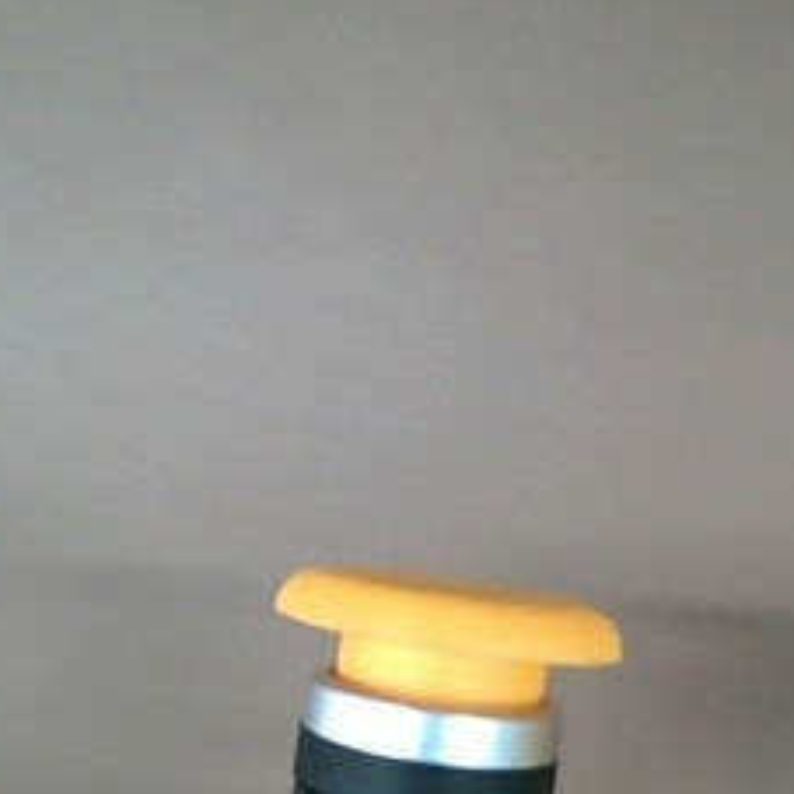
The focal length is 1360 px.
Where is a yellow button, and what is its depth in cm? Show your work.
Location: (435, 641)
Endpoints: (438, 709), (454, 581)
Size in pixels = √((454 - 438)² + (709 - 581)²) = 129 px
Real size ≈ 1.4 cm
Distance = focal length × real size / size in pixels = 1360 × 1.4 / 129 = 14.8 cm
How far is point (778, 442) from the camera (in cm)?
24.5
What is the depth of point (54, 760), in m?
0.266
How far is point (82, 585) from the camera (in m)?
0.263
